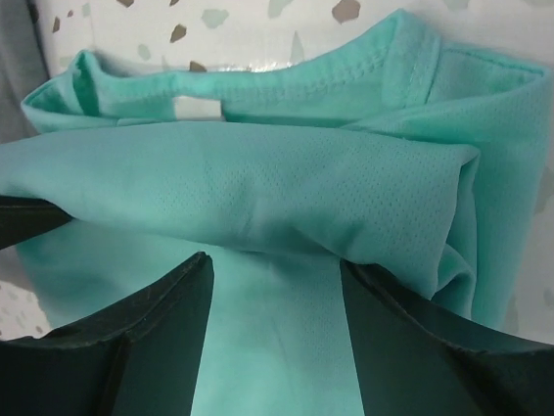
the spot at x=300, y=53 range from camera:
14.9 cm
range to the spot at x=187, y=244:
18.2 cm
range to the spot at x=413, y=413:
7.0 cm
real distance the spot at x=222, y=296 to the spot at x=300, y=53:
10.9 cm
distance between the spot at x=413, y=413 and the spot at x=68, y=233:
19.9 cm
the spot at x=51, y=51 vs the spot at x=131, y=53 nearer camera:
The spot at x=131, y=53
